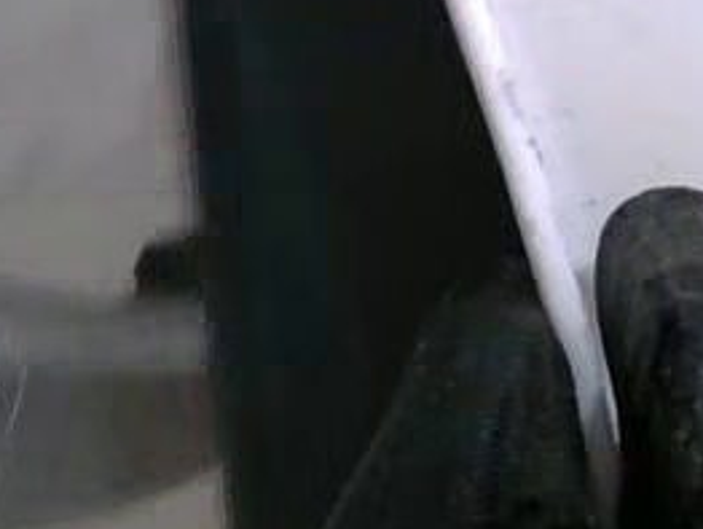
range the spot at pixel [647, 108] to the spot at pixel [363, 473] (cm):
7.7
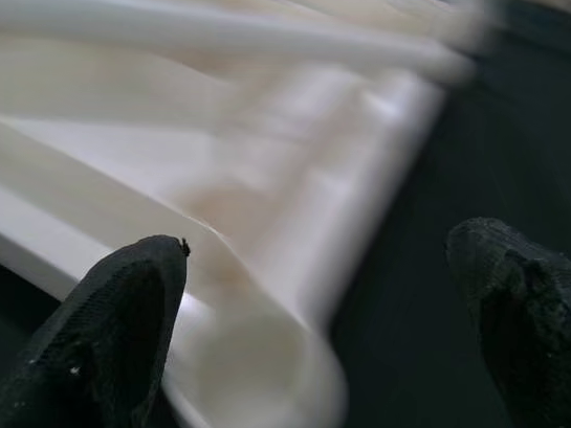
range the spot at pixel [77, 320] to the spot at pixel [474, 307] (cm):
7.5
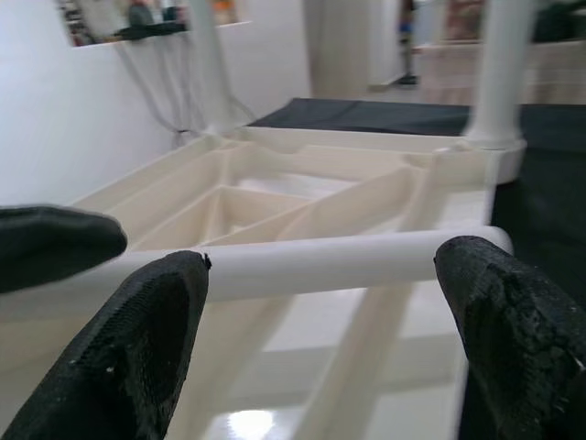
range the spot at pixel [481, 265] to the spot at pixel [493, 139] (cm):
30.8
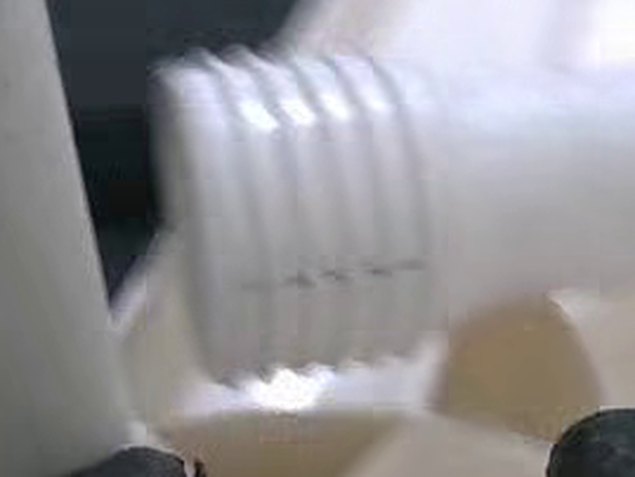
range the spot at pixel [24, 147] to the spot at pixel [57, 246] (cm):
0.9
